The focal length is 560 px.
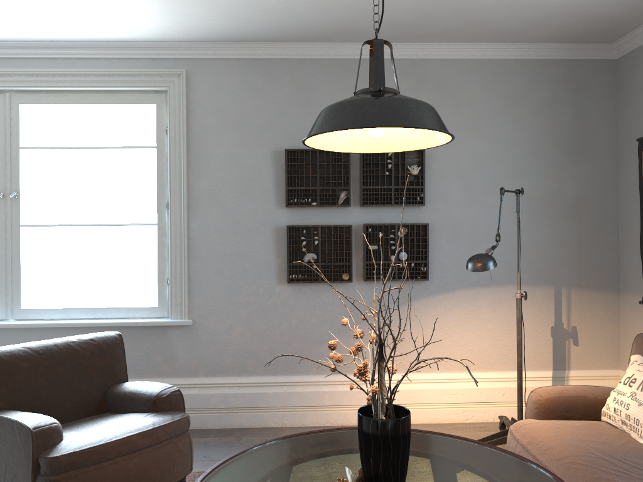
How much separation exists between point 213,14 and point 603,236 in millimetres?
3144

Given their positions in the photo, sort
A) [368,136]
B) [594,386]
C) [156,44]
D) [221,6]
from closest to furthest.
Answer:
[368,136] < [594,386] < [221,6] < [156,44]

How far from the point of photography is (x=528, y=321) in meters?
4.09

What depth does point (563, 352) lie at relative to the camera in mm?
4101

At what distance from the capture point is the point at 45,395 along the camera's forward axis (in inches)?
115

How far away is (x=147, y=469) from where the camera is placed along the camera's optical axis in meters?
2.59

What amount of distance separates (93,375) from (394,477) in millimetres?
2021

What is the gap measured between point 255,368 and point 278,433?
0.48 meters

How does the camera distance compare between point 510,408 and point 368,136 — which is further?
point 510,408

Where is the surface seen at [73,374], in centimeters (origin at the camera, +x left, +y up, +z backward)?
(136, -75, -305)

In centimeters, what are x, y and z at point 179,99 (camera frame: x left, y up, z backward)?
(101, 99, -398)

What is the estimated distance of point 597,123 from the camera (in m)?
4.11

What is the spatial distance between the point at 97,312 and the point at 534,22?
3.60 metres

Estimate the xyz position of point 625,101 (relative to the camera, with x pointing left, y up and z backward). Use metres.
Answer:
(-2.20, 0.98, -4.02)

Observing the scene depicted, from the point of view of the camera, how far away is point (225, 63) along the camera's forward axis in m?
4.01

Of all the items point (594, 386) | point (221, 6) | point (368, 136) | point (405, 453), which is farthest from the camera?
point (221, 6)

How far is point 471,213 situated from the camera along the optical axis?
13.4 ft

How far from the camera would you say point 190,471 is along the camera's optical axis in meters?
2.85

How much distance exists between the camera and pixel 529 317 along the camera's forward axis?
13.4 feet

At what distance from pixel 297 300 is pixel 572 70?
2636 mm

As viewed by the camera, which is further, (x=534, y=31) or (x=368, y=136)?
(x=534, y=31)

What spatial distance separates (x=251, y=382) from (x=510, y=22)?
3012mm

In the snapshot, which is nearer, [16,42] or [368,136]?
[368,136]
